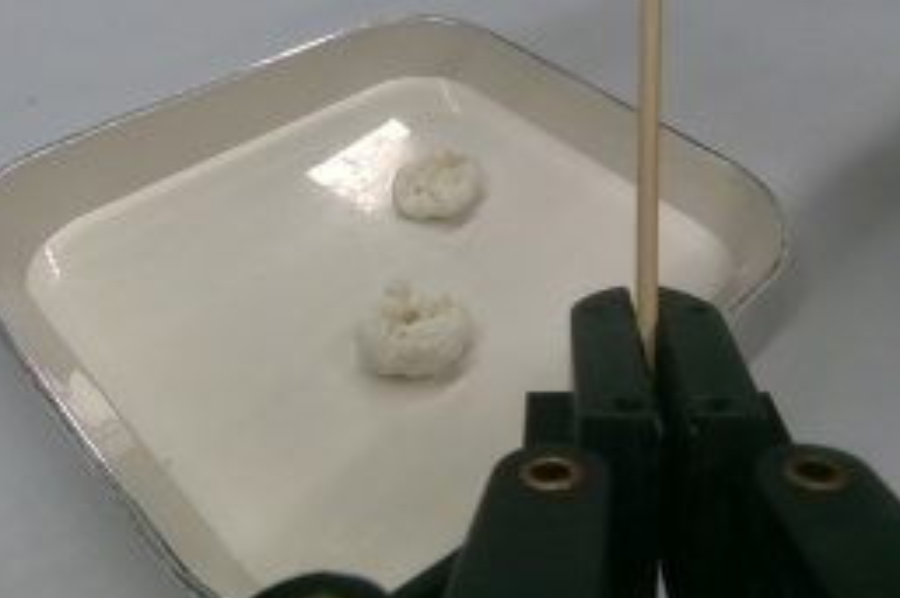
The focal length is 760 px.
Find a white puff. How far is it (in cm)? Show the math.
Position in the image: (414, 333)
Opposite edges: (362, 318), (465, 352)
Span in pixels = √((465 − 362)² + (352 − 318)²) = 108 px
Physical span ≈ 2.3 cm
Distance = focal length × physical span ÷ span in pixels = 760 × 2.3 ÷ 108 = 16.2 cm
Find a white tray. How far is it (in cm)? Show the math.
Position in the image: (176, 250)
Opposite edges: (93, 456), (598, 91)
Span in pixels = √((598 − 93)² + (456 − 91)²) = 623 px
Physical span ≈ 15.1 cm
Distance = focal length × physical span ÷ span in pixels = 760 × 15.1 ÷ 623 = 18.4 cm
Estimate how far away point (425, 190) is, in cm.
19.5
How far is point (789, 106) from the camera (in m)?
0.250
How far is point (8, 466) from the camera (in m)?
0.147
